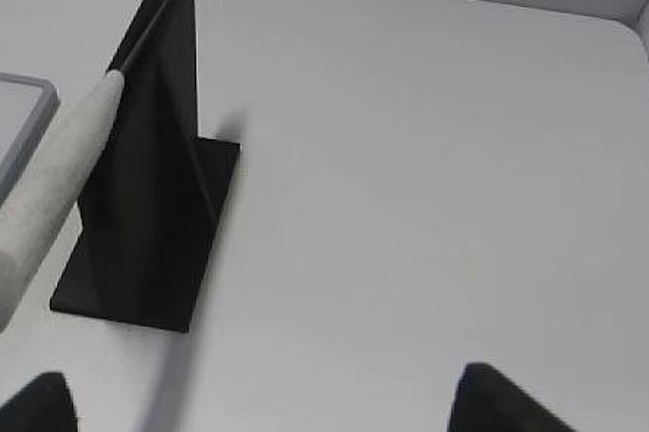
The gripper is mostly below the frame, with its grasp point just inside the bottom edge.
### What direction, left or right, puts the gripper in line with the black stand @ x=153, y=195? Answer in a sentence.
With the gripper as reference, the black stand @ x=153, y=195 sits to the left.

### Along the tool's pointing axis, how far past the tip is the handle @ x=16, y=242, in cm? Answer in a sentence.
To be level with the handle @ x=16, y=242, the gripper must still advance 13.0 centimeters.

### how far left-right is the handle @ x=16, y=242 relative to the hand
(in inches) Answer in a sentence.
The sideways correction needed to align the end effector with the handle @ x=16, y=242 is 3.3 inches to the left.

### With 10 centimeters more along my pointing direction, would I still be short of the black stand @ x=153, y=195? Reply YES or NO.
YES

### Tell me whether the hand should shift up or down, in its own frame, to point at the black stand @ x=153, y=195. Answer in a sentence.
To aim directly at the black stand @ x=153, y=195, the end effector must shift, in its own frame, down.

